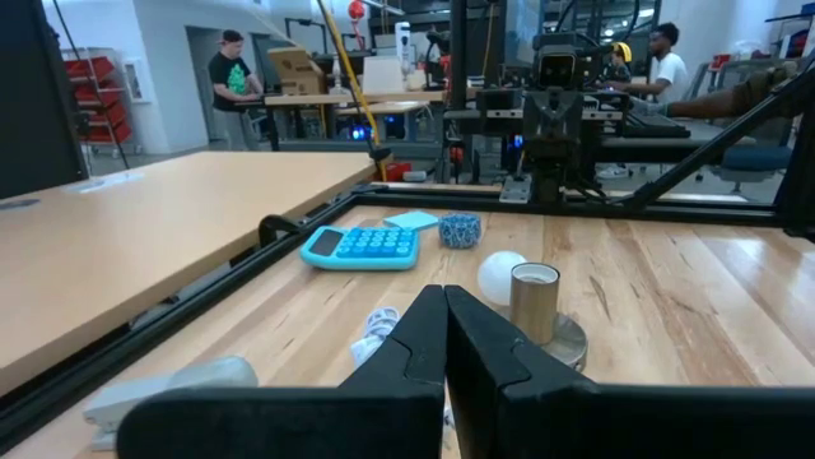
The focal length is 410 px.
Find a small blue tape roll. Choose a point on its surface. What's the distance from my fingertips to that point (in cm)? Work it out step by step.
Where the fingertips would meet: at (448, 305), depth ≈ 11.0 cm
Small blue tape roll: at (460, 225), depth ≈ 57.7 cm
Forward = object depth - fingertip depth = 57.7 - 11.0 = 46.7 cm
Right of the fingertips ≈ 5.9 cm
Down from the fingertips ≈ -3.1 cm
Straight-line distance = √(forward² + right² + down²) = √(46.7² + 5.9² + (-3.1)²) = 47.2 cm
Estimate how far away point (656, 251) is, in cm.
55.1
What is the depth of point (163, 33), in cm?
482.3
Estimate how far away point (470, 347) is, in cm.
7.7
